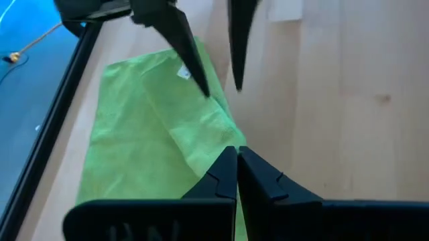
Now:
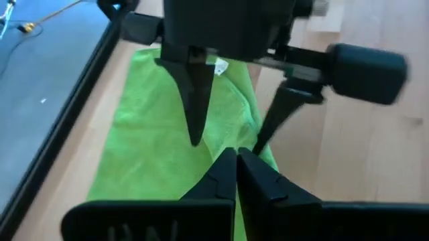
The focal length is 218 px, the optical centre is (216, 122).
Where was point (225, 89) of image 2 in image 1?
[195, 93]
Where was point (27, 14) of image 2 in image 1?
[11, 44]
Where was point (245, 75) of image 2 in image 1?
[214, 76]
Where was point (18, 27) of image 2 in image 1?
[4, 58]
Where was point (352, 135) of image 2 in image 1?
[324, 121]
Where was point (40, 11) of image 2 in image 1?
[24, 40]
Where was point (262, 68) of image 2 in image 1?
[229, 66]
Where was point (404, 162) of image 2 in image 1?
[377, 141]
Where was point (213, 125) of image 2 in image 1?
[187, 130]
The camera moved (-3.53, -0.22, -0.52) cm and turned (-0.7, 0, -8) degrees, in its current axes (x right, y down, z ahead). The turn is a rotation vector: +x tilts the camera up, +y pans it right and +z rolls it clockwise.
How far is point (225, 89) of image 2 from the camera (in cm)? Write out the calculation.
Match in image 1: (195, 93)
Lens distortion: small
Without the rotation = (195, 93) rotated by (0.7, 0, 8) degrees = (199, 88)
Parallax in x = 199 - 225 = -26 px
Pixels from centre = 199 - 216 = -17 px
Depth = (focal length * move right - pixels from centre * move ahead) / parallax = (218 * (-3.53) - (-17) * (-0.52)) / (-26) = (-769.54 - 8.84) / (-26) = -778.38 / (-26) = 29.9 cm
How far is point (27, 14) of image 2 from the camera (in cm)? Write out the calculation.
Match in image 1: (11, 44)
Lens distortion: small
Without the rotation = (11, 44) rotated by (0.7, 0, 8) degrees = (23, 13)
Parallax in x = 23 - 27 = -4 px, too small to triangulate
Depth by eye: about 233.6 cm
